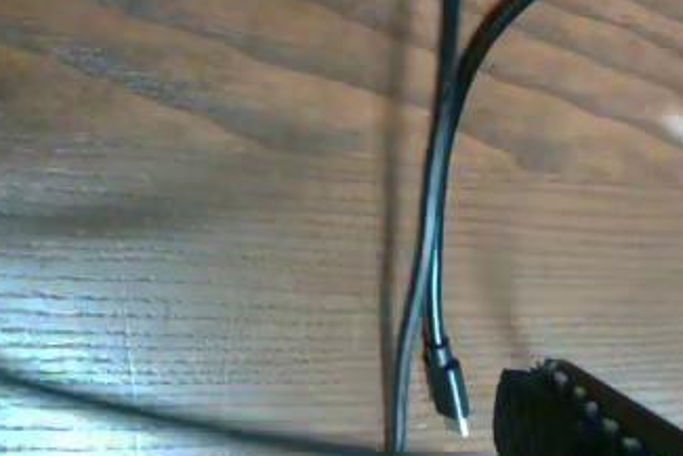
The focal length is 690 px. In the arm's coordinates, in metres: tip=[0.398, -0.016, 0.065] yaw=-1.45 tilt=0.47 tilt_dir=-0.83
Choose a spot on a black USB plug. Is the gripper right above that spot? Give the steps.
Black USB plug: pixel (440, 364)
Where the gripper would land: (124, 245)
Gap right in the image ≈ 0.094 m
Gap up in the image ≈ -0.048 m
Image right, in the arm's axes = (cos(yaw), sin(yaw)) = (cos(-1.45), sin(-1.45)) = (0.121, -0.993)
Image up, in the arm's axes = (-sin(yaw), cos(yaw)) = (0.993, 0.121)
Move = gap right × image right + gap up × image up = 0.094 × (0.121, -0.993) + (-0.048) × (0.993, 0.121) = (-0.036, -0.099) m
New position = tip + move = (0.398, -0.016) + (-0.036, -0.099) = (0.362, -0.115) m
Distance to move = √((-0.036)² + (-0.099)²) = 0.105 m
Lined up (within 0.02 m)? 0.105 ≥ 0.02, so no
